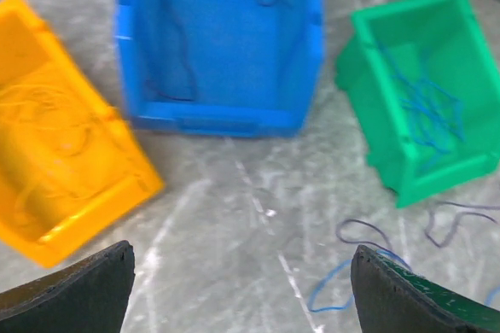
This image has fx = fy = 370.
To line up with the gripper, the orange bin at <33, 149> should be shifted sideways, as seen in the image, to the right.
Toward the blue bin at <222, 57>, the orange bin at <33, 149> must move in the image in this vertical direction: up.
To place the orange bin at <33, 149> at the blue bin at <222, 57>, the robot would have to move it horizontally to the right in the image.
